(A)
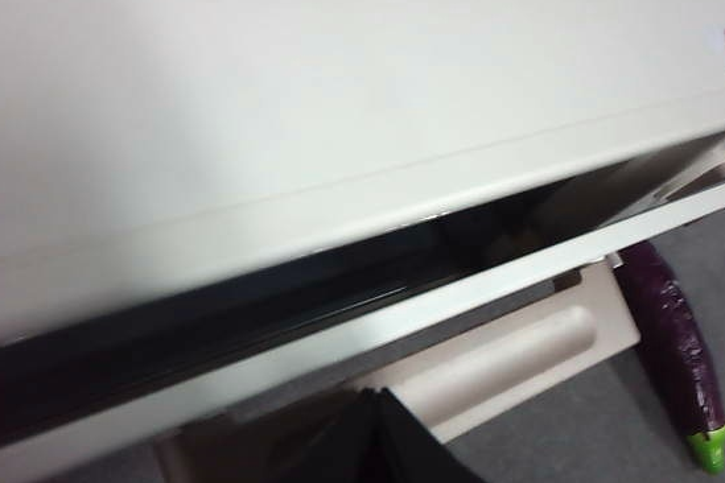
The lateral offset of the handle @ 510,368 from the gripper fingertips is 0.036 m right.
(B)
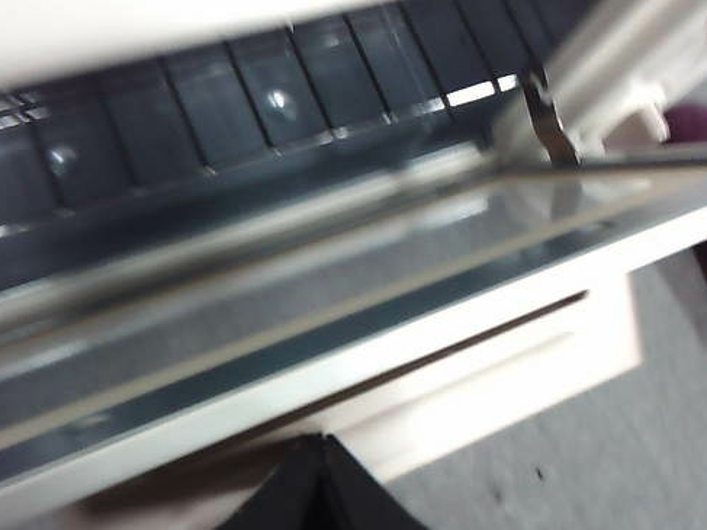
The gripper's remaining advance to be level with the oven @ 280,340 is 0.011 m.
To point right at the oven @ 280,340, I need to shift 0.008 m left and 0.024 m up.
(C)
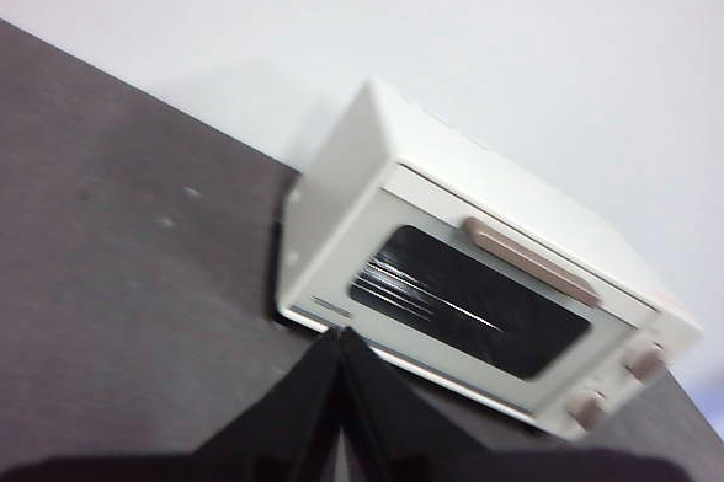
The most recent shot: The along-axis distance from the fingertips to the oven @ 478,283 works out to 0.328 m.
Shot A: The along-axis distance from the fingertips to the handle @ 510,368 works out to 0.041 m.
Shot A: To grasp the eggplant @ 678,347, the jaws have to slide right.
